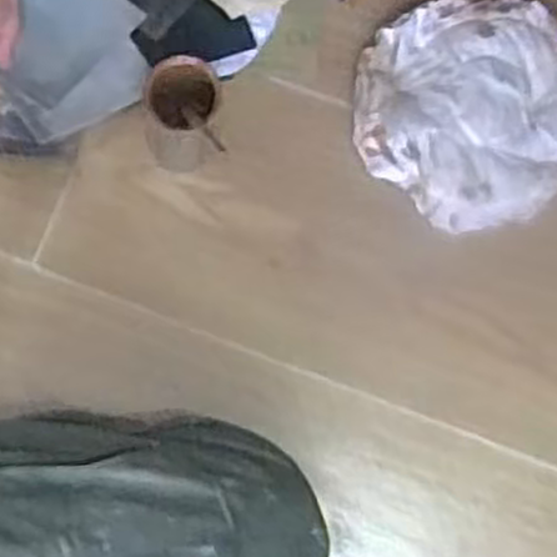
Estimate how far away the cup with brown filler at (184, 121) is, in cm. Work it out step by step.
Edges: (184, 56), (184, 171)
Physical span ~ 8.2 cm
Span in the image = 171 - 56 = 115 px
Focal length ~ 990 px
Distance from the camera = focal length * physical span / span in the image = 990 * 8.2 / 115 = 70.6 cm
